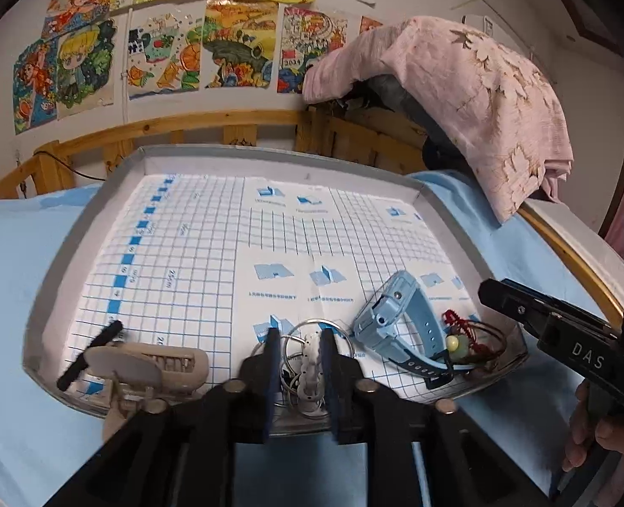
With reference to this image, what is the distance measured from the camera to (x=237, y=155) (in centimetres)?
26.2

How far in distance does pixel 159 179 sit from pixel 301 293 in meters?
0.200

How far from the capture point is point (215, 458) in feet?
0.147

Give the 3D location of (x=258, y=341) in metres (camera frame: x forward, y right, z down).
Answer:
(0.148, -0.032, 0.053)

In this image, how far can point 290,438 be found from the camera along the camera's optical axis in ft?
0.374

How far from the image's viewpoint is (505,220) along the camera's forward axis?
0.269 m

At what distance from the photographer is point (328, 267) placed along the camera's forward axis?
207 mm

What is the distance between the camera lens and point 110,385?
7.0 cm

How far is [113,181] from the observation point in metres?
0.187

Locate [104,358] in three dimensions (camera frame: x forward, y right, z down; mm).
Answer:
(67, -75, 37)

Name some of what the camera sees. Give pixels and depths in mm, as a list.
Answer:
- tray (262, 155): 269 mm

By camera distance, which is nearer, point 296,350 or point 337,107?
point 296,350

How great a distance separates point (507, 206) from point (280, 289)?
0.993 ft

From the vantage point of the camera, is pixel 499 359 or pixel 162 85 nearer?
pixel 499 359

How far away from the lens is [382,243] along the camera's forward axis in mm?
246

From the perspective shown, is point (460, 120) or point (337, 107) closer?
point (460, 120)

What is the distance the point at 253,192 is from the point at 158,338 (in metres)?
0.167

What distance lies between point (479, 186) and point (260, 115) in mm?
770
